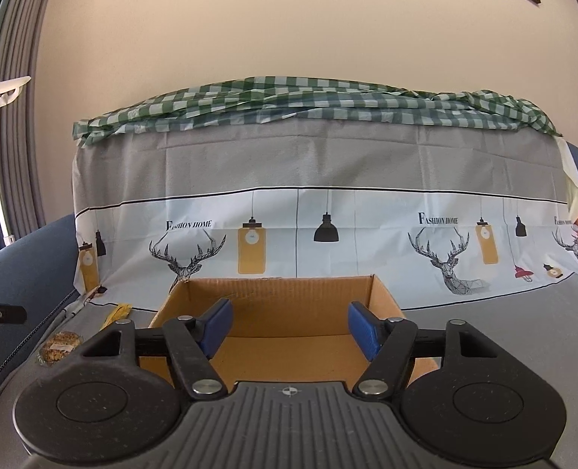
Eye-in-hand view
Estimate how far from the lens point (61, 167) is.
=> It's about 752 mm away.
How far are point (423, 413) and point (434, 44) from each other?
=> Best guess: 1034 mm.
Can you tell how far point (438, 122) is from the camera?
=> 625 mm, roughly.
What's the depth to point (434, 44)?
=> Estimated at 684 mm.
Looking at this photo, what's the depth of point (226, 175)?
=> Point (226, 175) sits about 616 mm away.
